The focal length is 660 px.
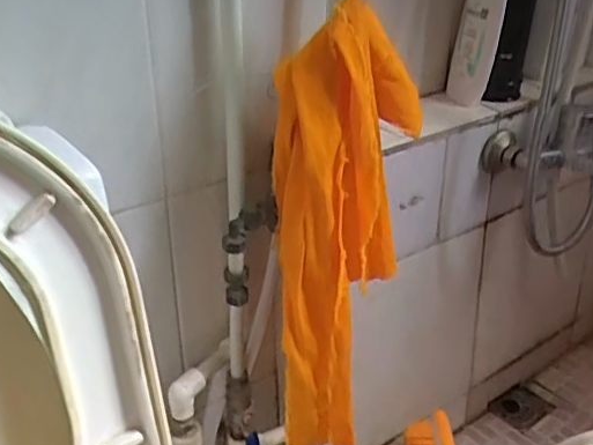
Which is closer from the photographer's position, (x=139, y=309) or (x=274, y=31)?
(x=139, y=309)

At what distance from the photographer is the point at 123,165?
654 mm

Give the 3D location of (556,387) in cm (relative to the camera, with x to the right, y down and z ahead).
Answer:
(44.2, 28.1, 111.8)

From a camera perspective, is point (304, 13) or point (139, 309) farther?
point (304, 13)

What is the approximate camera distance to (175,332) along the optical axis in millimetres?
760

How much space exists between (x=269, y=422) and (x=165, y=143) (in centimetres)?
44.8

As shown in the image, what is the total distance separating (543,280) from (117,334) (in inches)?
30.90

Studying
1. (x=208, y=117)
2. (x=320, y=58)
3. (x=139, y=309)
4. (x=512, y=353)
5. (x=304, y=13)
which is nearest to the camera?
(x=139, y=309)

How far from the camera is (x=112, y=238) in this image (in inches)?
18.36

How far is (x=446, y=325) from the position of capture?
95.9cm

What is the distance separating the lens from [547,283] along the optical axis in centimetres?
107.6

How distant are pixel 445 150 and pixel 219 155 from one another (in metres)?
0.276

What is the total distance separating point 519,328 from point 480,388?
0.119m

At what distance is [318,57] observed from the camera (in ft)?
1.989

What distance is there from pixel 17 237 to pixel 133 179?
0.805ft

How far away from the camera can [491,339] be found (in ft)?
3.435

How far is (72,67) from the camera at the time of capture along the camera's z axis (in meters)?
0.585

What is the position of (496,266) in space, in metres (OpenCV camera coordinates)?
(0.296, 0.065, 0.974)

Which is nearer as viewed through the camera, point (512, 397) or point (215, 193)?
point (215, 193)

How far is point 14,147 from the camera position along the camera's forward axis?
16.49 inches

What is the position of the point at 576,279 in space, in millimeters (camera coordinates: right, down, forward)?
(469, 95, 1102)

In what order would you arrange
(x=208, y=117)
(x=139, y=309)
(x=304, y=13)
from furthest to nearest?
(x=304, y=13) > (x=208, y=117) > (x=139, y=309)

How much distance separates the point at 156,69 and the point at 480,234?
492 millimetres
